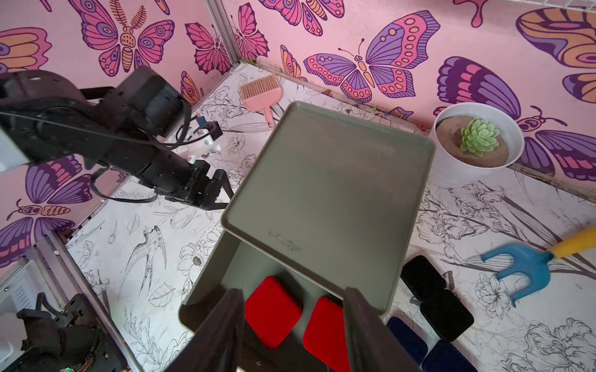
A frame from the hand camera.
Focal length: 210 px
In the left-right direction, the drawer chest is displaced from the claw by four centimetres to the right.
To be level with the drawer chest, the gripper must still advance seventeen centimetres.
